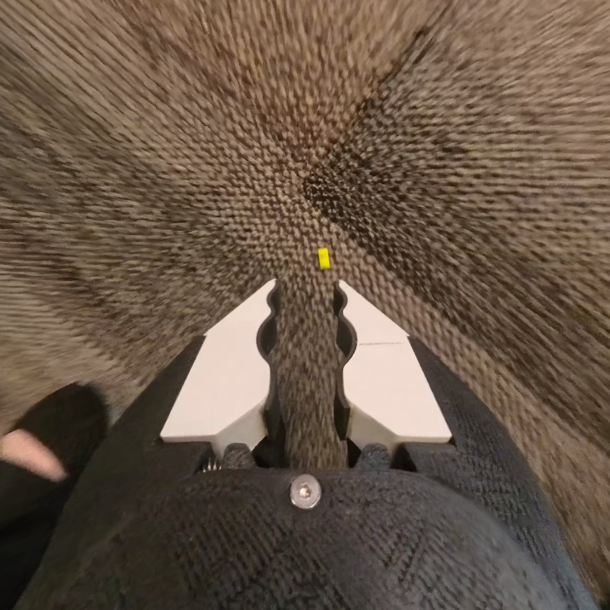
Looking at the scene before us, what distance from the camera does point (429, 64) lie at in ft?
0.657

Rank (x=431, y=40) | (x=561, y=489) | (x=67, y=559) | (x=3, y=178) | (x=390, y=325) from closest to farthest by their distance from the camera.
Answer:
(x=67, y=559)
(x=390, y=325)
(x=431, y=40)
(x=561, y=489)
(x=3, y=178)

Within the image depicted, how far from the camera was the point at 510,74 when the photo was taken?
193 millimetres

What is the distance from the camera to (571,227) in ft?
0.659

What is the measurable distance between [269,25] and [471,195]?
20.9 centimetres

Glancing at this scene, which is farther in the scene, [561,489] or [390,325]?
[561,489]

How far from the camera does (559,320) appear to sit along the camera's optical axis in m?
0.211

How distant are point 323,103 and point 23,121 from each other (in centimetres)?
28.5

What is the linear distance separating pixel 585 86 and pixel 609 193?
7.8 cm

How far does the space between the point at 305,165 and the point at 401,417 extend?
216 millimetres

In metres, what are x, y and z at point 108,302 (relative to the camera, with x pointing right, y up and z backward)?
(-0.200, 0.003, -0.273)

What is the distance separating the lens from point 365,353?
0.284 feet

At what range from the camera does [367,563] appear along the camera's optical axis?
0.135 feet

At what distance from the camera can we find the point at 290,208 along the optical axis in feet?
0.760

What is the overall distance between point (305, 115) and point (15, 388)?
42.6 centimetres

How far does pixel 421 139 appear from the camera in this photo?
8.20 inches

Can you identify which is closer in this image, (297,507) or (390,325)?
(297,507)

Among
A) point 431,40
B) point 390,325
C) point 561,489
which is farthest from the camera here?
point 561,489

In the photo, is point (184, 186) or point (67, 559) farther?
point (184, 186)

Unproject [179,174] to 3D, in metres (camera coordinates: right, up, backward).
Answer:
(-0.114, 0.118, -0.243)

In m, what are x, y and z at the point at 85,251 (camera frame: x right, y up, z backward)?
(-0.219, 0.053, -0.269)

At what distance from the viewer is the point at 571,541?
0.771ft

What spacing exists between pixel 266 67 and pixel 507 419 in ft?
1.179
